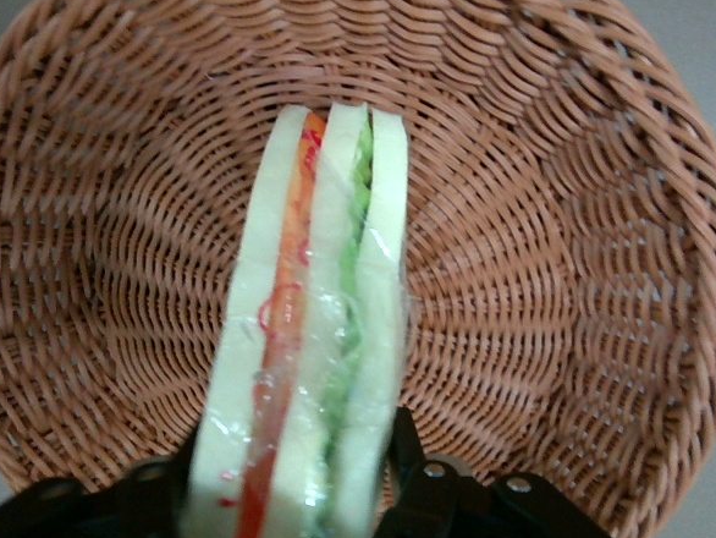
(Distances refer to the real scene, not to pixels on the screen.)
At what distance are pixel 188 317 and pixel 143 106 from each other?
0.303 feet

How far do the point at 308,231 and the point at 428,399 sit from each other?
0.114 metres

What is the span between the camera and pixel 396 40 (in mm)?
174

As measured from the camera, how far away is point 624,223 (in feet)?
0.553

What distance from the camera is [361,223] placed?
14.8cm

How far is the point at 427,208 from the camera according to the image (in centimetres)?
19.6

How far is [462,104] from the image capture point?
0.612 feet

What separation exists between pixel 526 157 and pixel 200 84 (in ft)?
0.439

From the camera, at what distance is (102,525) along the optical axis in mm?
96

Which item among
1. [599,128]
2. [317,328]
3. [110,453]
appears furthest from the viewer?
[110,453]

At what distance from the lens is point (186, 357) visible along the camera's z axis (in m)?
0.223

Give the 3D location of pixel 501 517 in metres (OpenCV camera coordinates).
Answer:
(0.031, 0.054, 0.102)

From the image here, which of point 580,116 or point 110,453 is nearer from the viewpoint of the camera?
point 580,116

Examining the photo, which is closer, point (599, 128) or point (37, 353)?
point (599, 128)

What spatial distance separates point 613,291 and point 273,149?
0.457 ft

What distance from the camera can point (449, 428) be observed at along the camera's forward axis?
0.222 m

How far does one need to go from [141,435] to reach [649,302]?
234 mm

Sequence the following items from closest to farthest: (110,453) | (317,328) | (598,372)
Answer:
(317,328) → (598,372) → (110,453)

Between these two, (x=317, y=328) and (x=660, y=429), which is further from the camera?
(x=660, y=429)

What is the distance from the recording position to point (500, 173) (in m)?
0.190

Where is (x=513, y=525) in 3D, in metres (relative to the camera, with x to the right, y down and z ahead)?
(0.033, 0.054, 0.098)

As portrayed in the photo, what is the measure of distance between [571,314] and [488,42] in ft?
0.385

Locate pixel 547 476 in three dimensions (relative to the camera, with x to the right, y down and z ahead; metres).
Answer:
(0.084, 0.091, 0.206)
